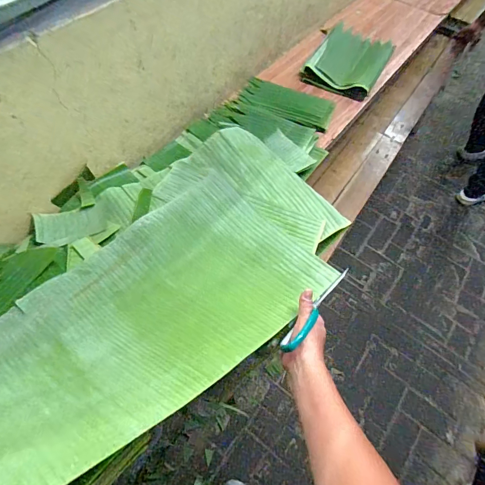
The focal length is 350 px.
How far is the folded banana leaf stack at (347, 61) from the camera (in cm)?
106.3
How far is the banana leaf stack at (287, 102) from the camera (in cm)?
94.7
